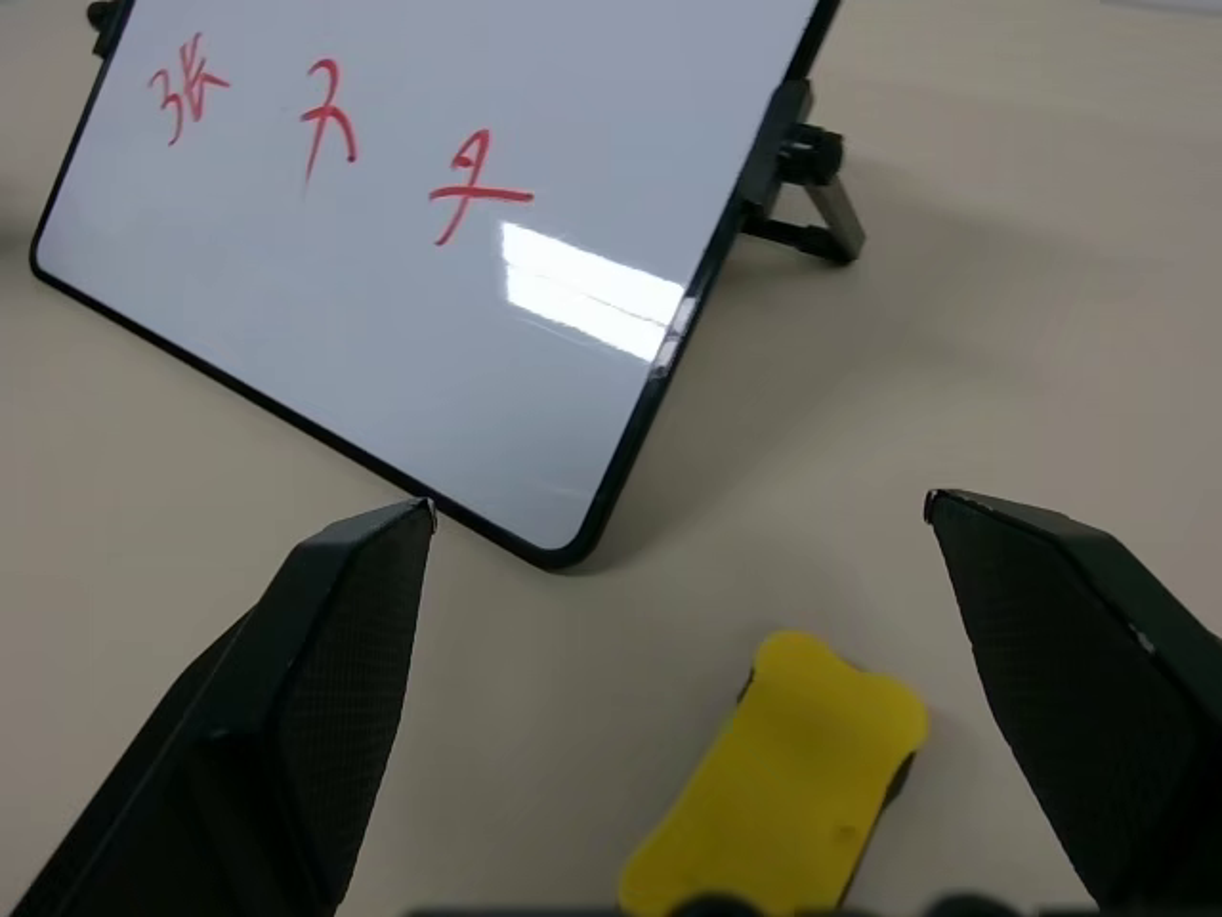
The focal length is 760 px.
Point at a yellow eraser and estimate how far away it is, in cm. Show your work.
Pixel: (783, 791)
Edge pixels: (703, 760), (862, 858)
Size in the image = √((862 − 703)² + (858 − 760)²) = 187 px
Actual size ≈ 3.4 cm
Depth = focal length × actual size ÷ size in the image = 760 × 3.4 ÷ 187 = 13.8 cm
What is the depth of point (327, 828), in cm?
6.8
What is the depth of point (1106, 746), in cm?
6.7
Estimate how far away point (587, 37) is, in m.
0.20
